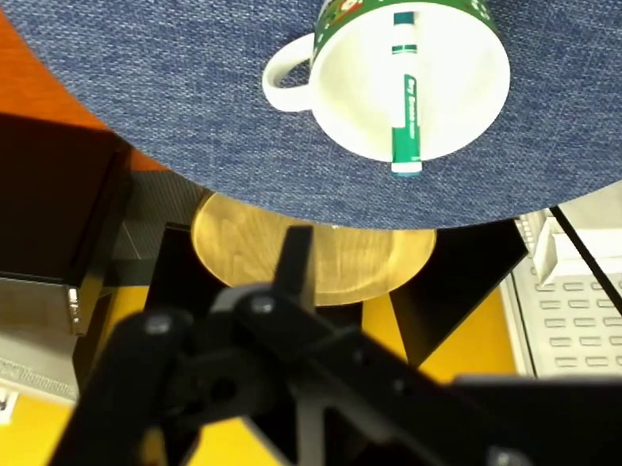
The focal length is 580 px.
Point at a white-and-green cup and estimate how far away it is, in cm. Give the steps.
Location: (482, 82)
Edges: (325, 2), (480, 136)
Apparent span = sqrt((480 - 325)^2 + (136 - 2)^2) = 205 px
True span ≈ 13.0 cm
Depth = focal length * true span / apparent span = 580 * 13.0 / 205 = 36.8 cm
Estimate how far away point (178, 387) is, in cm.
9.9
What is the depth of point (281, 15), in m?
0.41
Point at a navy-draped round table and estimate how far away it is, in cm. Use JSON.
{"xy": [165, 55], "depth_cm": 42.6}
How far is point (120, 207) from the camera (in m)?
1.48
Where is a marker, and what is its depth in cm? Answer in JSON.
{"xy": [407, 102], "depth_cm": 37.3}
